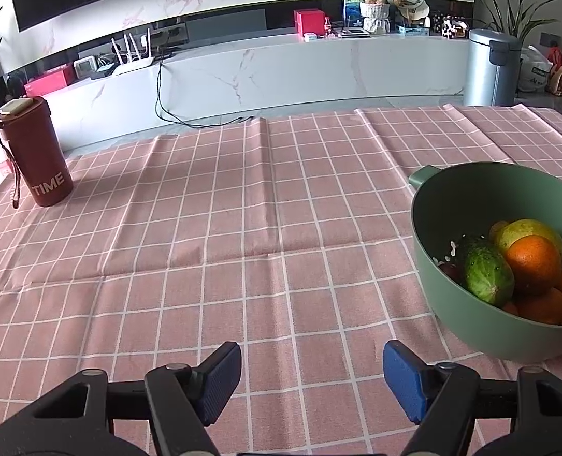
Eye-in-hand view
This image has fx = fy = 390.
1. What distance separates the surface at (221, 184) from the surface at (385, 172)? A rough figure will do. Write numbers in words.
twenty-one centimetres
2. Need to know how much deeper the surface at (221, 184) is than the surface at (197, 262). A rough figure will do. Write numbers in words.
eleven centimetres
3. At what distance from the camera does the surface at (150, 387) appear? A rough figure will do. Write numbers in words.
nine centimetres
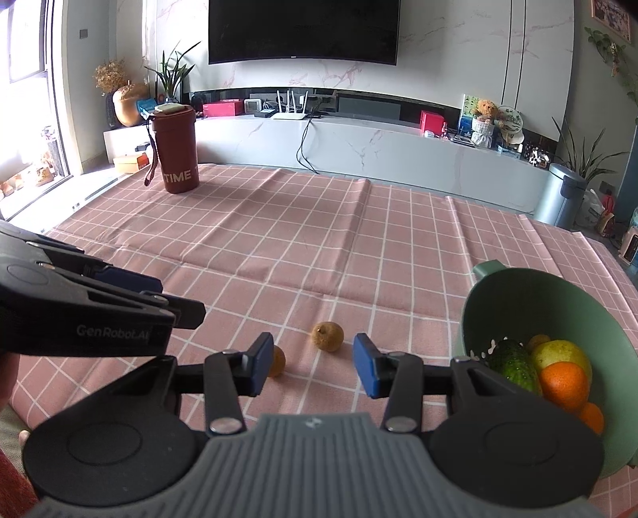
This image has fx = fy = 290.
4. What distance separates the surface at (471, 92) from the surface at (123, 68)? A rough figure will do. Write numbers in words.
two hundred sixty-six centimetres
5. Need to know how much deeper the surface at (112, 68) is than the surface at (563, 205). A rough figure will do. Write numbers in words.
forty-five centimetres
6. At what distance from the camera does the surface at (123, 68) appear? A rough figure will do. Write numbers in words.
one hundred seventy centimetres
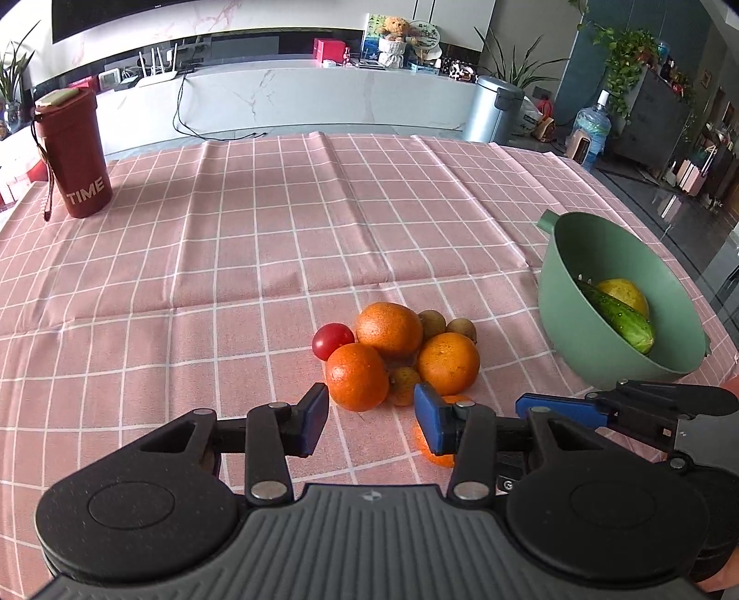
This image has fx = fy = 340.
7. What distance separates the surface at (92, 372) from the surface at (423, 272)? A rough figure will do. Write numbers in words.
thirty-one centimetres
8. Need to know how much deeper the surface at (451, 57) is than the surface at (365, 157). A rough figure will do. Write numbers in words.
one hundred fourteen centimetres
9. At what distance from the camera does the surface at (120, 441) appear? A rough figure will do. Write numbers in words.
eighteen centimetres
